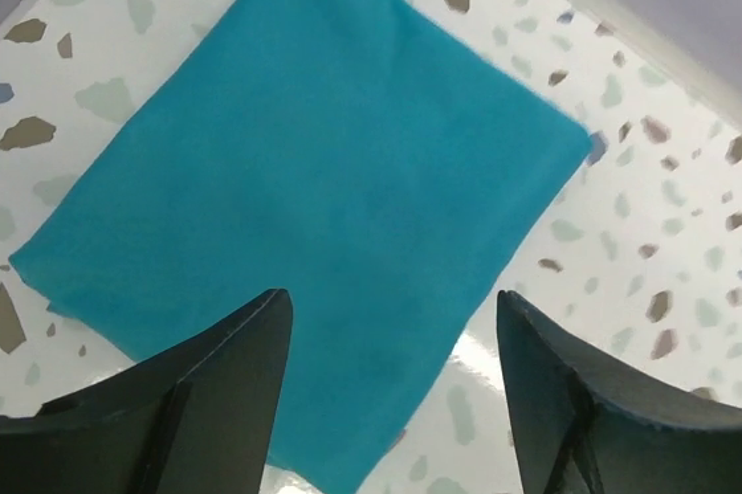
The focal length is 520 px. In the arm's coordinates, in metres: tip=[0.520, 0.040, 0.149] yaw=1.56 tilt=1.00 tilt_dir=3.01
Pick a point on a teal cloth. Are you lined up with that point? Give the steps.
Teal cloth: at (334, 155)
Spot straight below the gripper: (359, 297)
Gap right in the image ≈ -0.014 m
Gap up in the image ≈ 0.071 m
Image right, in the arm's axes = (cos(yaw), sin(yaw)) = (cos(1.56), sin(1.56)) = (0.011, 1.000)
Image up, in the arm's axes = (-sin(yaw), cos(yaw)) = (-1.000, 0.011)
Move = gap right · image right + gap up · image up = -0.014 · (0.011, 1.000) + 0.071 · (-1.000, 0.011) = (-0.071, -0.013) m
Target = tip + move = (0.520, 0.040) + (-0.071, -0.013) = (0.449, 0.027) m
Distance to move = √((-0.071)² + (-0.013)²) = 0.072 m
Lined up (within 0.02 m)? 0.072 ≥ 0.02, so no
